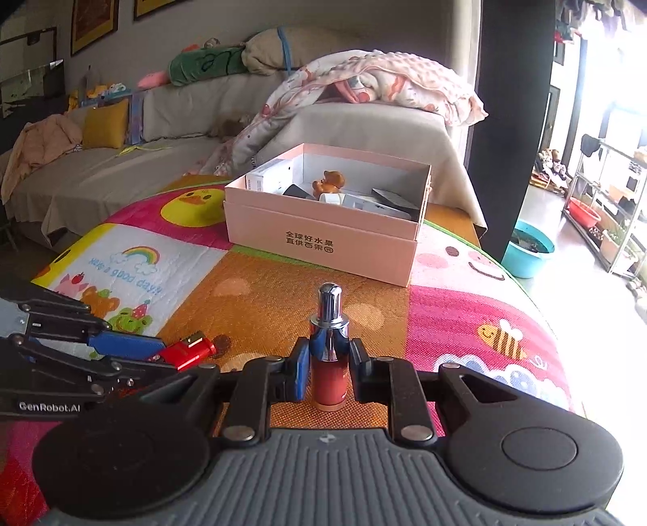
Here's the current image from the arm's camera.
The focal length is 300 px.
Query: Give me the range from the camera to the open pink box at (323,239). (in cm)
Result: 27.3 cm
Query: Which one's further back, the blanket at (364,89) or the silver cap at (330,344)?
Result: the blanket
Query: Depth estimate for the point at (275,20), please. (in cm)
Result: 93.0 cm
Query: What is the distance between the camera and the point at (290,60) (cm)?
Result: 87.9 cm
Query: How far from the camera would you say the point at (381,132) is (cm)?
Result: 41.7 cm
